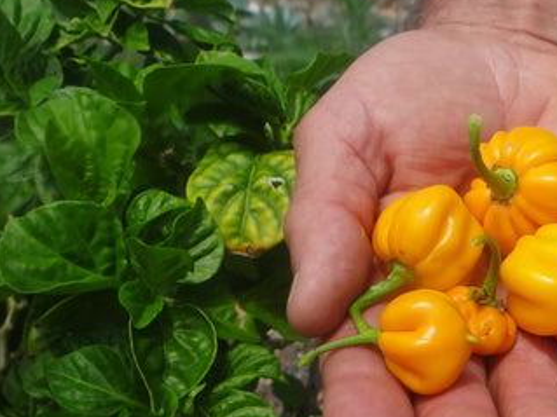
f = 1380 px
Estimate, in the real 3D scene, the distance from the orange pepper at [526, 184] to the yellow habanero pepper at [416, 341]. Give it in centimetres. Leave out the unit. 9.0
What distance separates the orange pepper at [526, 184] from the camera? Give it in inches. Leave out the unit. 20.8
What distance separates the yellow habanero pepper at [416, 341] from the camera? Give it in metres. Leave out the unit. 0.479
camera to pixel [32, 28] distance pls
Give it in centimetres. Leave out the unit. 46.5
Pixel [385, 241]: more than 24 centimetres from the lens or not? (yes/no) Yes
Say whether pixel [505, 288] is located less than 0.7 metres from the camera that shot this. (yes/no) Yes
